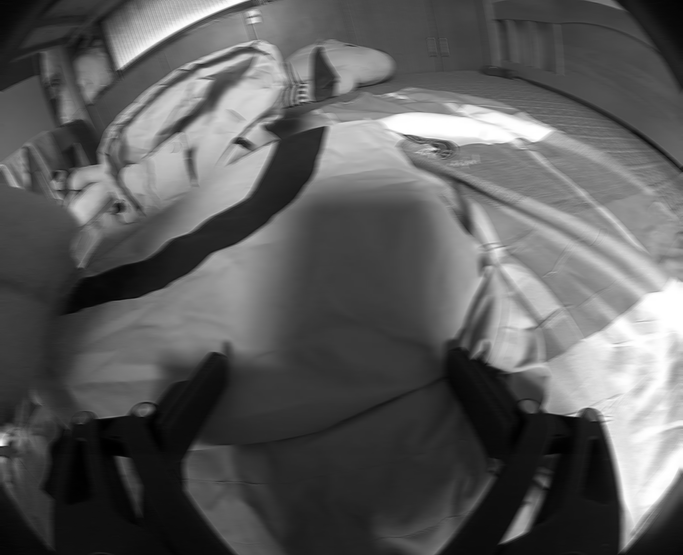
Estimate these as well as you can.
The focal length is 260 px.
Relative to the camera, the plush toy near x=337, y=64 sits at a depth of 60.8 cm.
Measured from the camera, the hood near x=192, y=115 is 36.2 cm away.
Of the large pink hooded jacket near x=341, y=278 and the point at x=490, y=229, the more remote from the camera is the point at x=490, y=229.
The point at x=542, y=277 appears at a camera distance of 13.4 cm.
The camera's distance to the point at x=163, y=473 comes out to 3.8 cm.
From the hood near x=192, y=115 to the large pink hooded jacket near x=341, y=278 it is 47.5 cm.
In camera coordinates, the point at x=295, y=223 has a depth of 14.1 cm.
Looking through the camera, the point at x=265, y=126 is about 28.7 cm away.
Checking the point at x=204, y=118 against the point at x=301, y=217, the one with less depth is the point at x=301, y=217.
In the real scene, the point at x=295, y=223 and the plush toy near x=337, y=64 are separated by 78.1 cm, point to point.
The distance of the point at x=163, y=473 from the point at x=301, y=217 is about 13.2 cm.
